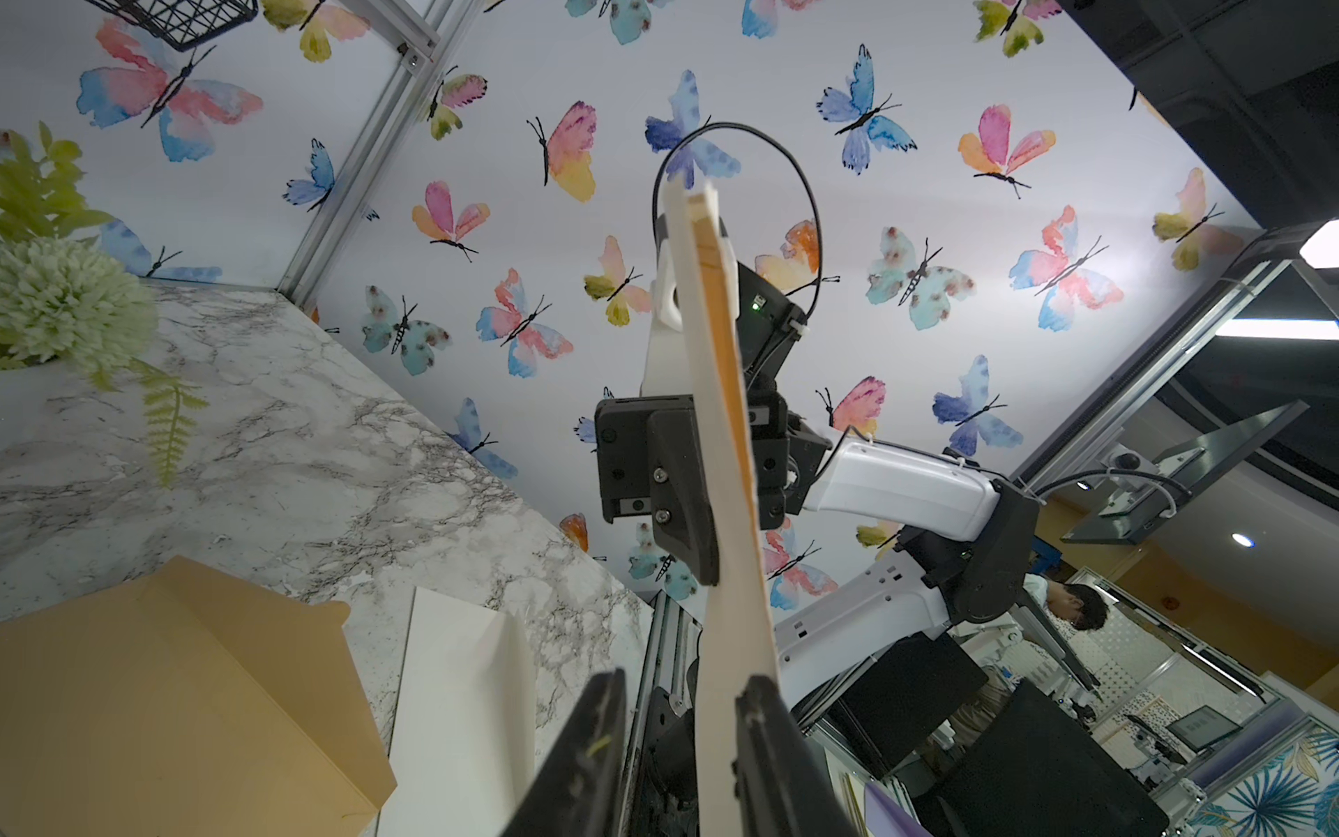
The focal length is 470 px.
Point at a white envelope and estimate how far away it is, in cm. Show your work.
Location: (462, 736)
Endpoints: (396, 711), (533, 732)
Span in pixels = sqrt((533 - 396)^2 + (732 - 711)^2) = 139 px
Real span: about 12.4 cm
Depth = focal length * real span / span in pixels = 470 * 12.4 / 139 = 41.9 cm
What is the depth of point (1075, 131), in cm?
62.2
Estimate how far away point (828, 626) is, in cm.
45.0
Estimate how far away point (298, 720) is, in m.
0.324
